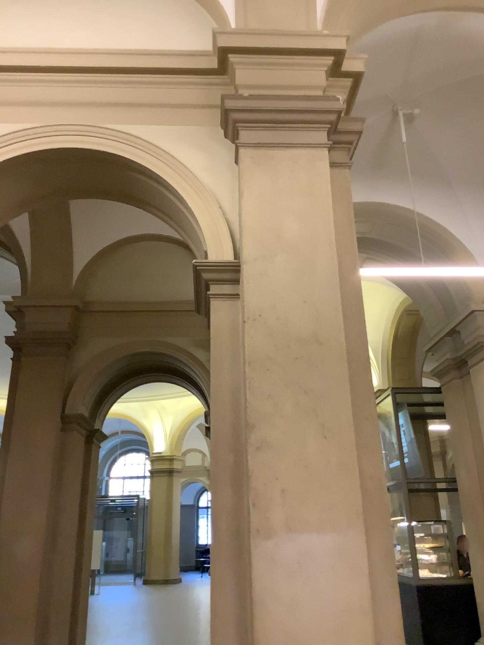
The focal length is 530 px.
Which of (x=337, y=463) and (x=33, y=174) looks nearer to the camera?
(x=337, y=463)

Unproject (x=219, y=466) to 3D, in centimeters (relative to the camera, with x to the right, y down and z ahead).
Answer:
(-11, 76, 268)

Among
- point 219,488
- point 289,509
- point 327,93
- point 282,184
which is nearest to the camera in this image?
point 289,509

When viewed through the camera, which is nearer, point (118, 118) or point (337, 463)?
point (337, 463)

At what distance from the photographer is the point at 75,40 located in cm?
374

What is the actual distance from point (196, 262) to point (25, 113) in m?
1.58

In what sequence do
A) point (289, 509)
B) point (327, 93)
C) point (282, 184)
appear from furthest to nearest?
point (327, 93), point (282, 184), point (289, 509)

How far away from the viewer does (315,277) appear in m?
2.93

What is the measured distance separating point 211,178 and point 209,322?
96cm

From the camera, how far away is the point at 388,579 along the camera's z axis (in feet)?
8.50

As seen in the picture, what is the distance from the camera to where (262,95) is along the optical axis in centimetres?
336

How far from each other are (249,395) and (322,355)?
0.44 metres

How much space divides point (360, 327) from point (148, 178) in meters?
1.67

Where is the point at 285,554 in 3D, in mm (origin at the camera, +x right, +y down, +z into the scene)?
(199, 1079, 2402)

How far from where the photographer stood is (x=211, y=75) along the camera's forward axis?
3.60 metres

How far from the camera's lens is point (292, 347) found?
9.14ft

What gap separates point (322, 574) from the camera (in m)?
2.36

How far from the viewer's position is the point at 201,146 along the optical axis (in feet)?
11.4

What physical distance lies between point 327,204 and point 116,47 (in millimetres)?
1878

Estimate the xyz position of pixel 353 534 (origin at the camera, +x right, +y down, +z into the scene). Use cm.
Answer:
(53, 104, 253)

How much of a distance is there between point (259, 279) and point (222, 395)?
0.67 m

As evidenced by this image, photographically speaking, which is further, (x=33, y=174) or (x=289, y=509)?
(x=33, y=174)

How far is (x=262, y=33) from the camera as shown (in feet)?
11.6
